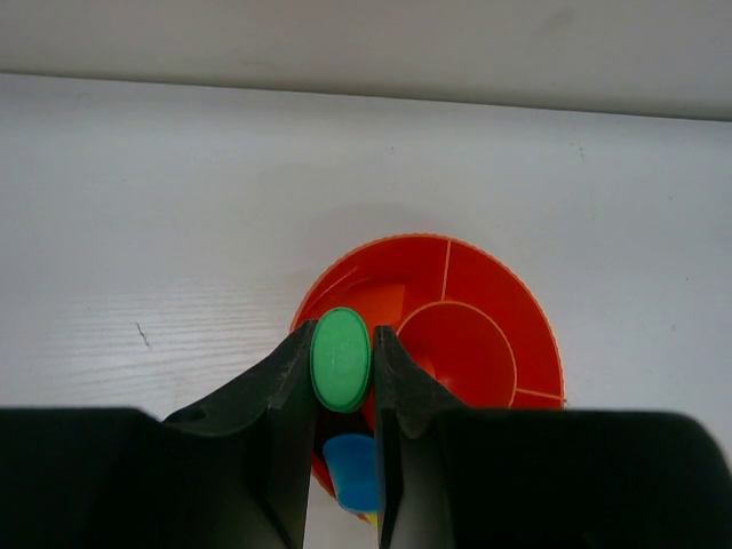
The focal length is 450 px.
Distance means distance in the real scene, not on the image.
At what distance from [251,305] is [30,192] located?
0.529 ft

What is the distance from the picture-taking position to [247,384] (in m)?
0.092

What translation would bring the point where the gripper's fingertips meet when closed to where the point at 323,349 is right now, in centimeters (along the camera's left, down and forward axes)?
(0.5, 0.2, -2.8)

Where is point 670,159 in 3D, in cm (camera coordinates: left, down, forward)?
(-30.9, -12.1, 44.0)

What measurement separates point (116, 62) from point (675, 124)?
517 mm

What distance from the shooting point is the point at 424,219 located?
1.160ft

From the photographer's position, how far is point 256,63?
0.326 meters

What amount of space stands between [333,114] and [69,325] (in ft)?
0.793

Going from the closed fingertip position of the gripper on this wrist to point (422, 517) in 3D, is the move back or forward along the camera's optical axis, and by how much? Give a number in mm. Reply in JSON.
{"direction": "back", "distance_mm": 106}

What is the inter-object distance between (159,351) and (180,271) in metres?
0.054

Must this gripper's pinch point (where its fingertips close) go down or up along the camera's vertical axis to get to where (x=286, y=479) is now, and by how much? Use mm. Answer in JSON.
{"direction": "down", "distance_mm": 17}

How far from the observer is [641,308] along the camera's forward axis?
0.380 meters

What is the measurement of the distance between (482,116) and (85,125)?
315mm

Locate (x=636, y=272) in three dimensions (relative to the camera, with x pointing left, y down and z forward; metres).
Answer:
(-0.242, -0.008, 0.390)

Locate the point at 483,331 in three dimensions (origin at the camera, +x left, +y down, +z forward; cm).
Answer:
(-5.8, 2.4, 21.4)

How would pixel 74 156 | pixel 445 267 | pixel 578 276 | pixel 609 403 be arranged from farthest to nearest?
pixel 578 276 → pixel 609 403 → pixel 74 156 → pixel 445 267

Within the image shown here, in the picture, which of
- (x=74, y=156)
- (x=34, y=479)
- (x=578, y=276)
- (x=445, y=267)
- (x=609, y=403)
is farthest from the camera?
(x=578, y=276)

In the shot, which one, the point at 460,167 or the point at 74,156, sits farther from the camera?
the point at 460,167

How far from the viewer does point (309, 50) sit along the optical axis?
320 mm

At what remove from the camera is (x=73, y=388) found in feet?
0.869

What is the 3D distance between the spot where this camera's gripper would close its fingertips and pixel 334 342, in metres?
0.027

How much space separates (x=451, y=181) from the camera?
369 millimetres

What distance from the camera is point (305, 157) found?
0.343 meters

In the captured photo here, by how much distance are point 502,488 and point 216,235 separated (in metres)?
0.304

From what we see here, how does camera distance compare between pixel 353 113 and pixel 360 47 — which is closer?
pixel 360 47

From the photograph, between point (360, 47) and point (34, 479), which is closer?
point (34, 479)

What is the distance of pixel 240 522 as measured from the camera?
0.197 feet
